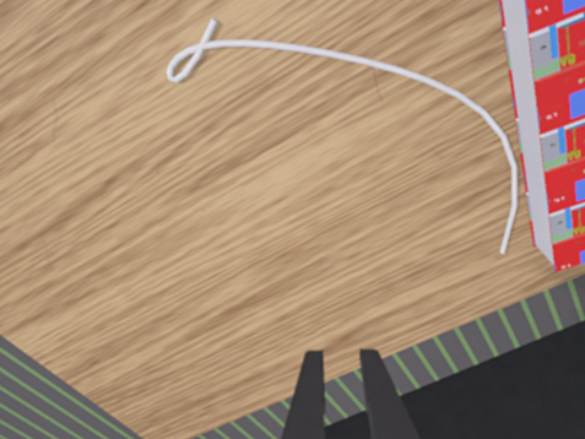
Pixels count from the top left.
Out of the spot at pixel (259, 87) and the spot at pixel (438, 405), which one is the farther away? The spot at pixel (438, 405).
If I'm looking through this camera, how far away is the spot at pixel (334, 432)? Around 73.8 centimeters.
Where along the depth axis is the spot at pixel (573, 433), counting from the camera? Around 52.2 centimeters.
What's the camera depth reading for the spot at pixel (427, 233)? Around 29.5 centimeters.
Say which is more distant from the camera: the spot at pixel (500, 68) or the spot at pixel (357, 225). The spot at pixel (357, 225).
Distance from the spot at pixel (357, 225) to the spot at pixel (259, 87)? Around 11.0 centimeters.
